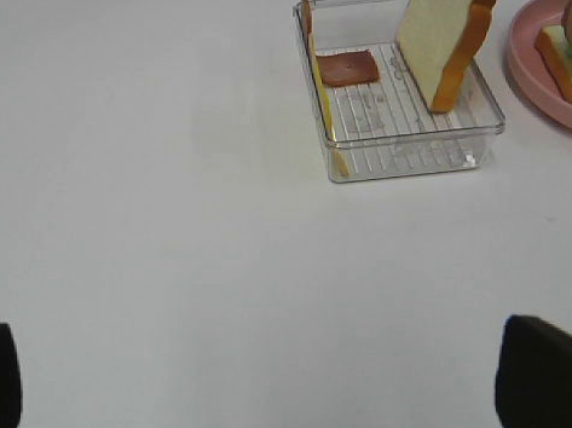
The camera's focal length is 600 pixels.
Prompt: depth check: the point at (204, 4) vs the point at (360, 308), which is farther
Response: the point at (204, 4)

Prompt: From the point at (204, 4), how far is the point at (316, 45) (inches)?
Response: roughly 5.5 inches

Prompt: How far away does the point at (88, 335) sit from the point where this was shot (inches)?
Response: roughly 15.3 inches

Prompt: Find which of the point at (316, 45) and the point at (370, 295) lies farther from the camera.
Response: the point at (316, 45)

